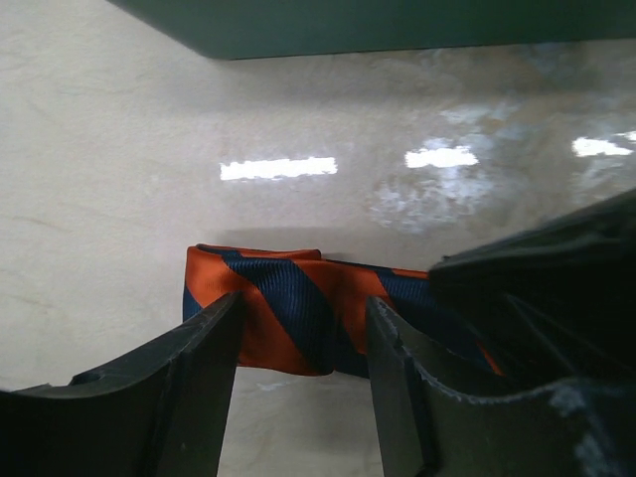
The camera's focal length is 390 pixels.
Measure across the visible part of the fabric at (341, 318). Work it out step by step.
True size ≈ 4.6 cm
Endpoints: (339, 370), (344, 262)
Apparent size = √((344 - 339)² + (370 - 262)²) = 108 px
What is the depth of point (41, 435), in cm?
4.6
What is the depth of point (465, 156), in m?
0.15
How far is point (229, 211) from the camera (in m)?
0.18
